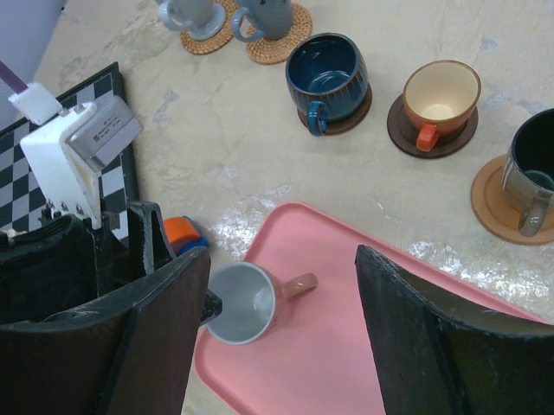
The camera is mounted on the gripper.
[request] if the orange-tan coaster @ (266, 52) stays where it is, does the gripper have to go left to line up with it?
[reply] yes
[request] Tell me: which way should the gripper move sideways to avoid the cup, left or right?
[reply] left
[request] Against the cup as a reference, what is the depth of the orange-tan coaster @ (266, 52) relative to the camera? Answer farther or closer.
[reply] farther
